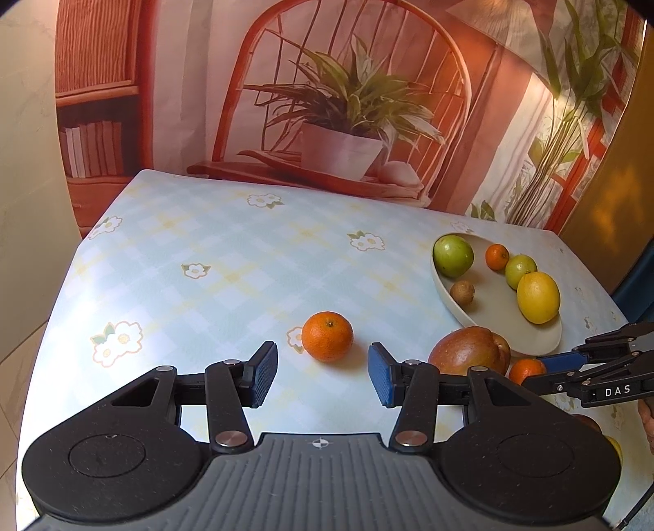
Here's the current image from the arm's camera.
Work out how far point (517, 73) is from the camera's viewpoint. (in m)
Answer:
0.386
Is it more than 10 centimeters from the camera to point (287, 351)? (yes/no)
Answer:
Yes.
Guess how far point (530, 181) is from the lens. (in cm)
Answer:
57.1
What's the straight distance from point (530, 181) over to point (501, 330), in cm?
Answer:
50.1
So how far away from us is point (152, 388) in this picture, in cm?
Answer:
8.1
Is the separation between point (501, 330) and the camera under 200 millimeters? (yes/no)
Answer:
No.
